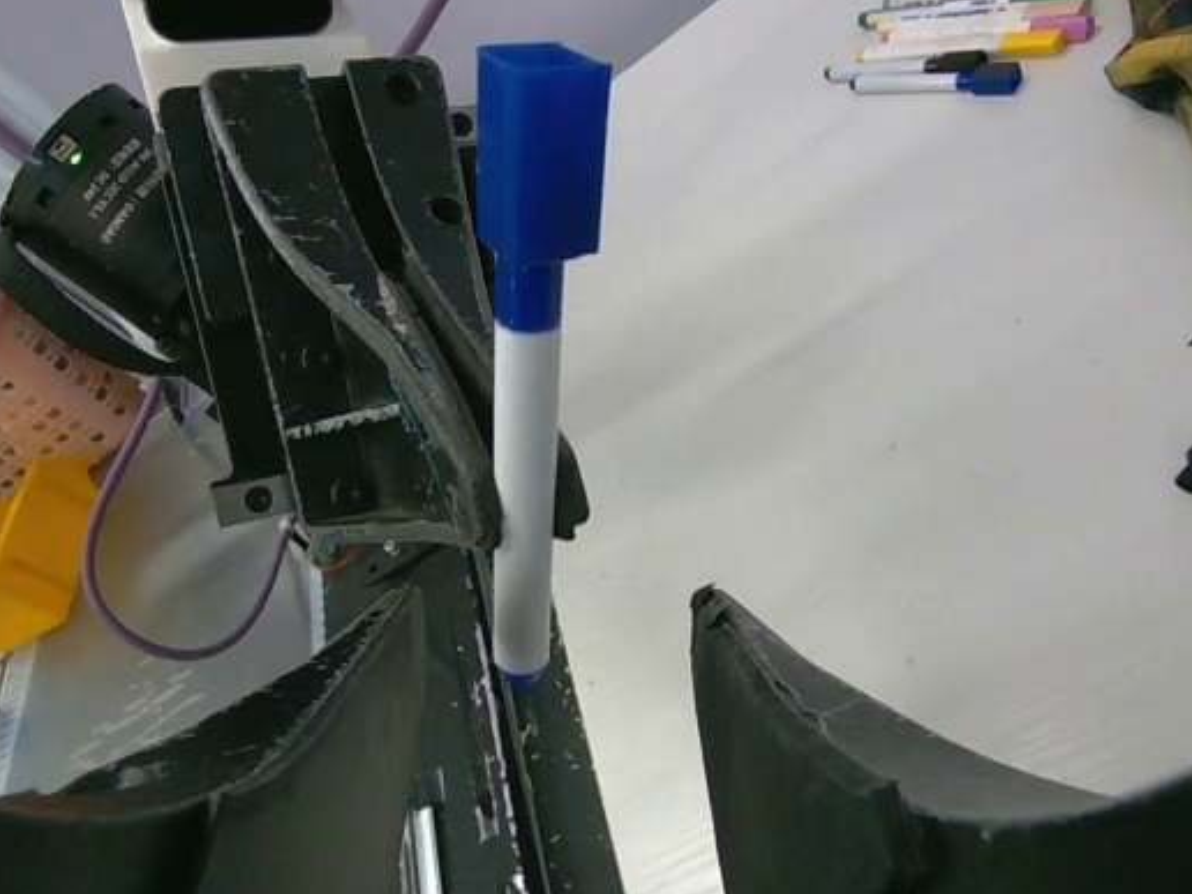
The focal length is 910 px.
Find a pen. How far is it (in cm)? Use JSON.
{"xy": [546, 93], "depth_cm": 9.4}
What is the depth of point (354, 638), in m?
0.116
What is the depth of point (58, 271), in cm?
25.3
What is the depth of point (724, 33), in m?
0.674
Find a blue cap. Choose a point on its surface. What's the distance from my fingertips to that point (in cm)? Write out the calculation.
Where the fingertips would meet: pixel (557, 601), depth: about 14.9 cm
Blue cap: pixel (996, 79), depth: about 48.3 cm
Forward = object depth - fingertip depth = 48.3 - 14.9 = 33.4 cm
Right of the fingertips: about 23.3 cm
Down from the fingertips: about -24.4 cm
Distance = sqrt(forward^2 + right^2 + down^2) = sqrt(33.4^2 + 23.3^2 + (-24.4)^2) = 47.5 cm
